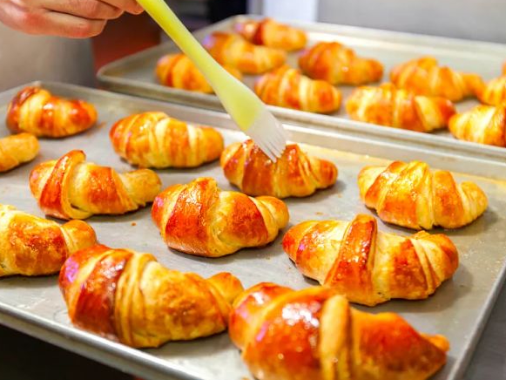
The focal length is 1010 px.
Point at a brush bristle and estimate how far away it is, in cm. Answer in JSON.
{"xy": [268, 134], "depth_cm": 79.7}
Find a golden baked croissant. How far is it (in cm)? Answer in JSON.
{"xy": [143, 297], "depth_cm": 64.5}
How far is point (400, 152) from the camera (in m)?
0.84
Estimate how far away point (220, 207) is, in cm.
74.5
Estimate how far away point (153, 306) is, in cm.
64.3
